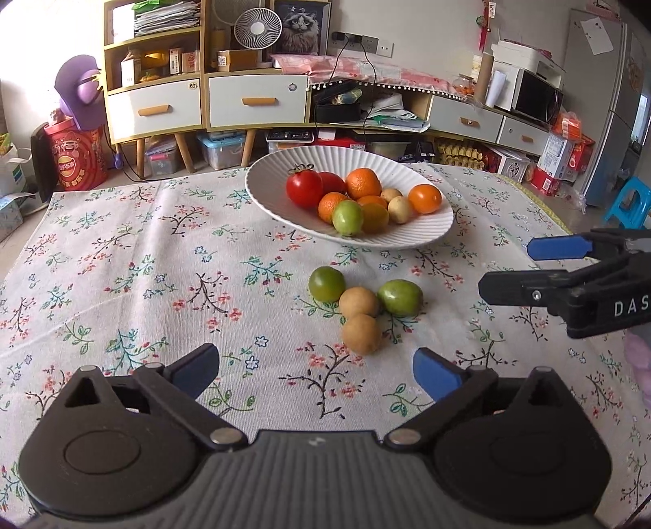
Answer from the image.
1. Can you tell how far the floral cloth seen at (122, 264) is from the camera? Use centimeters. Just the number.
23.6
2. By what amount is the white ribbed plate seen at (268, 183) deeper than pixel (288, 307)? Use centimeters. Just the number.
6.7
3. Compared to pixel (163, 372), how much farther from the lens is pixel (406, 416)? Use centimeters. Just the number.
7.7
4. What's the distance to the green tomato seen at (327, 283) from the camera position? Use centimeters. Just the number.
22.0
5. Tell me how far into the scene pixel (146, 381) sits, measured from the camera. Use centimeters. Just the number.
7.9
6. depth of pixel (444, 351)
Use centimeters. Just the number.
20.0
